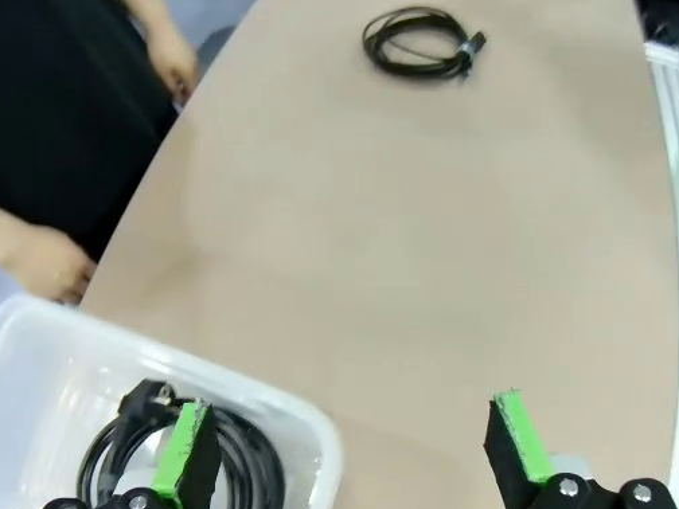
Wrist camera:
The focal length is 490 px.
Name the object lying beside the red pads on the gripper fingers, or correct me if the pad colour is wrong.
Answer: The pads are green, not red.
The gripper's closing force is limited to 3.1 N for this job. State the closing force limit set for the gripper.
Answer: 3.1 N
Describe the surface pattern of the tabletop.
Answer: It is a plain, smooth-looking beige with no obvious pattern.
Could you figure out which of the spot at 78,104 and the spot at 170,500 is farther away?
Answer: The spot at 78,104 lies farther out.
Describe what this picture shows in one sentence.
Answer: A gripper with two green-padded fingers is over a beige table with a coiled black cable on it and a translucent bin holding more black cable, while a person in dark clothing stands at the side.
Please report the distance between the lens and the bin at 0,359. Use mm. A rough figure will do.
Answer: It's 357 mm away.
